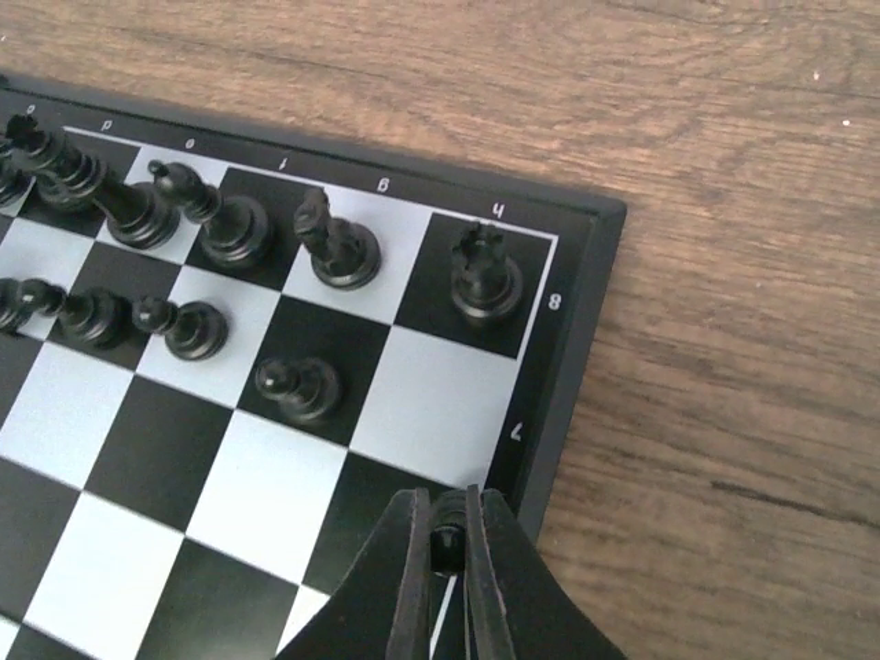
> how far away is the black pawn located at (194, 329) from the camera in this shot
0.132 m
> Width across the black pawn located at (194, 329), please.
0.013 m
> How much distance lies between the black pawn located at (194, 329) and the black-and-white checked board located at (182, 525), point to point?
0.047 m
